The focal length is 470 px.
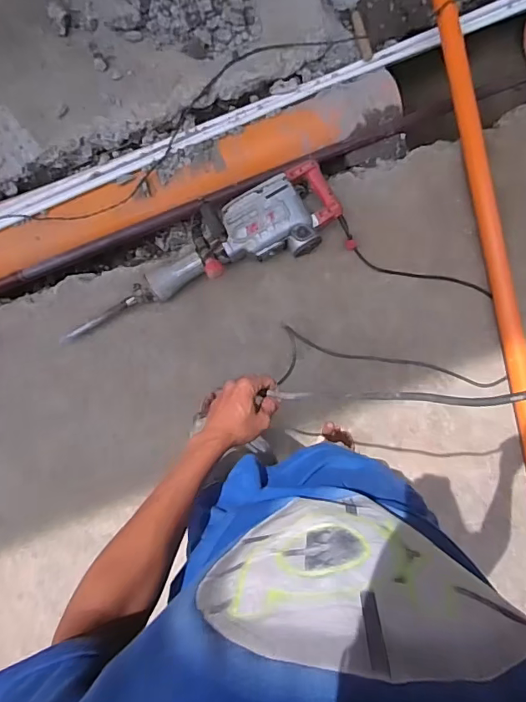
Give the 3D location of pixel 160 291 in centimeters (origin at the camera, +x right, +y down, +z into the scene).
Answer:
(-28.8, -16.8, 133.1)

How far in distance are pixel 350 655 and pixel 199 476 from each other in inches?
12.16

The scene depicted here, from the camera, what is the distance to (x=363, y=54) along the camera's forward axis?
146.6 cm

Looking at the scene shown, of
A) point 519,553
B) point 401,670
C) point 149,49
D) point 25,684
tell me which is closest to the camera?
point 401,670

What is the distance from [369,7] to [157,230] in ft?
3.229

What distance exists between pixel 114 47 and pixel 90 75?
0.110 metres

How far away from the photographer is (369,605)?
11.11 inches

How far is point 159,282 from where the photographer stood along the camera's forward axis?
1318 mm

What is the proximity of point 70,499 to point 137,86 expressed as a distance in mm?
1233

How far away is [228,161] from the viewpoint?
1469 mm

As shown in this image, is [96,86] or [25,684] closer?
[25,684]

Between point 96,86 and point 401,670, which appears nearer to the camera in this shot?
point 401,670

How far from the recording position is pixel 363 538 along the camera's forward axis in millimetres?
364

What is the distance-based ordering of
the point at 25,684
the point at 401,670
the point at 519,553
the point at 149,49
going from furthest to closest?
the point at 149,49 > the point at 519,553 > the point at 25,684 > the point at 401,670

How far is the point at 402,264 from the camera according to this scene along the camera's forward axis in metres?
1.390

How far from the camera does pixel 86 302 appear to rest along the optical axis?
1420 millimetres

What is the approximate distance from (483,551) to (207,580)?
47.33 inches

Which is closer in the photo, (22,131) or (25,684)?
(25,684)

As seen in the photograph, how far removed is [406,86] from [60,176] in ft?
3.697

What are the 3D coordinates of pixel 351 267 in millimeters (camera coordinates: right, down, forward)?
(252, -238, 1355)

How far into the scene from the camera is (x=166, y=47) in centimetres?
141.4

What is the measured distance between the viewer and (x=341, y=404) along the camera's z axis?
4.523ft

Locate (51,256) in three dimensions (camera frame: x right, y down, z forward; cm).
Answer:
(-67.5, -30.2, 150.7)
